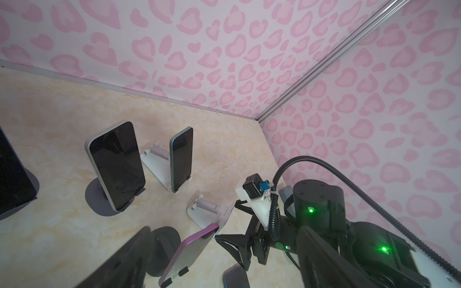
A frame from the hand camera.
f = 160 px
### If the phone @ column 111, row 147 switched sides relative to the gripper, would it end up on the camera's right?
Yes.

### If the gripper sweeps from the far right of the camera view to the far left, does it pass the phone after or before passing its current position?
After.

